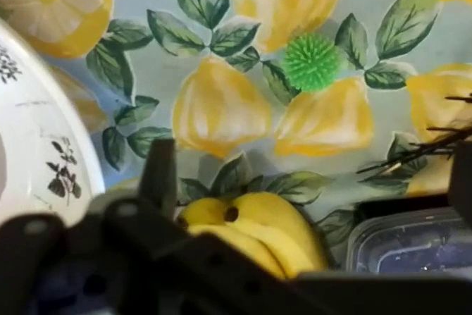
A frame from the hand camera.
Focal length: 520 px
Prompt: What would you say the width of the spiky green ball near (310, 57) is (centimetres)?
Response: 3.8

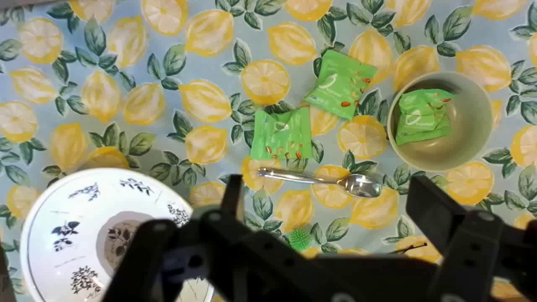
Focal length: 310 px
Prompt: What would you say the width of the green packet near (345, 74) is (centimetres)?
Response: 7.4

